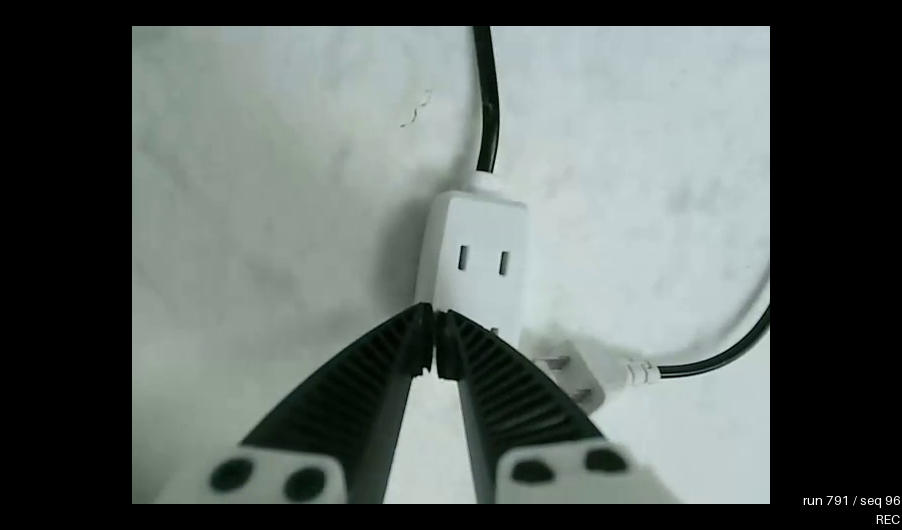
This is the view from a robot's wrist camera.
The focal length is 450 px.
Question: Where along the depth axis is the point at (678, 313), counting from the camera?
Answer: 196 mm.

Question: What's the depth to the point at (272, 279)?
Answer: The point at (272, 279) sits about 148 mm away.

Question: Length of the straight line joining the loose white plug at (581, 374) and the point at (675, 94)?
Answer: roughly 115 mm

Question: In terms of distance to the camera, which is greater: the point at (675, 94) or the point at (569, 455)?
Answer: That would be the point at (675, 94).

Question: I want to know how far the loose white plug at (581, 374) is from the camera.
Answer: Looks like 172 mm.

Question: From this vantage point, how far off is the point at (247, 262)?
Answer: It's 145 mm away.

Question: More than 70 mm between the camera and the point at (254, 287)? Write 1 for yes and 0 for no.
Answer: 1

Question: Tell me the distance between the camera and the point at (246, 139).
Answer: It's 139 mm away.

